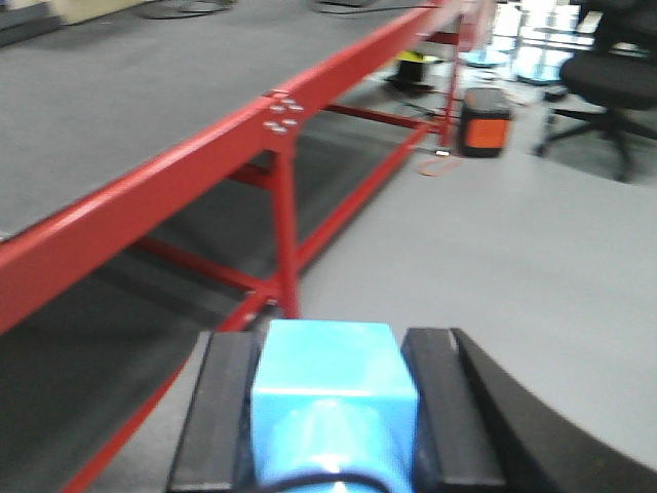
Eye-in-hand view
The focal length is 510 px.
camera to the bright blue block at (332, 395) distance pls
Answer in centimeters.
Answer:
9.4 centimeters
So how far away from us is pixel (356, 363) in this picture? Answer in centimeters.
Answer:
10.4 centimeters
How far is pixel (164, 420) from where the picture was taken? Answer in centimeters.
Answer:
9.9 centimeters
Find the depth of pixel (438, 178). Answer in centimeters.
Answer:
231.3 centimeters
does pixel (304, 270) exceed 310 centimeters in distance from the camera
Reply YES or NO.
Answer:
NO
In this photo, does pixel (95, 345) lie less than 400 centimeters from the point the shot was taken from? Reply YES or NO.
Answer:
YES
